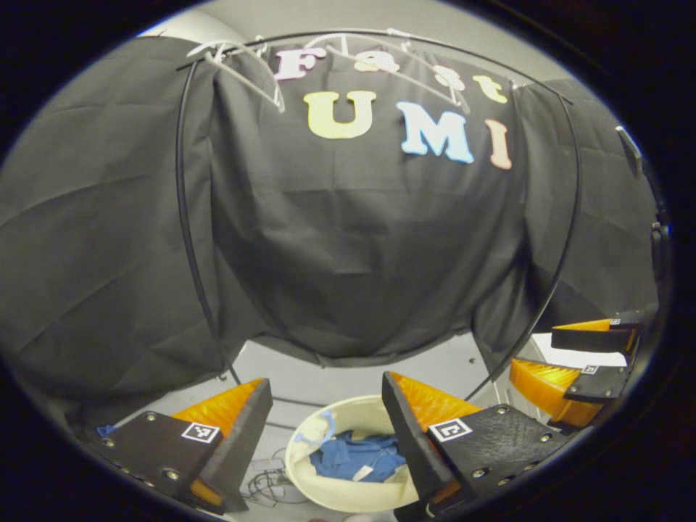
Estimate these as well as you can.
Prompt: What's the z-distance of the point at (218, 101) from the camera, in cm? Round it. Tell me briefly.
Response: Close to 73 cm.

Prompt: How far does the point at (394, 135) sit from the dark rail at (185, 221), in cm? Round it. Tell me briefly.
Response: They're about 84 cm apart.

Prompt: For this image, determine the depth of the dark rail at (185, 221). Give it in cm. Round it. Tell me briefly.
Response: 45 cm from the camera.

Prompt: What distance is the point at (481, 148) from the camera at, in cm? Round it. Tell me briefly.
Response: Roughly 79 cm.

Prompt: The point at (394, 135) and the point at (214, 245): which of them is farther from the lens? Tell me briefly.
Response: The point at (214, 245) is more distant.

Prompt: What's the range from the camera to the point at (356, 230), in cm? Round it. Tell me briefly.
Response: Roughly 92 cm.

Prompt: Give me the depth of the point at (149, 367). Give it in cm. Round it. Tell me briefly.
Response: Close to 74 cm.

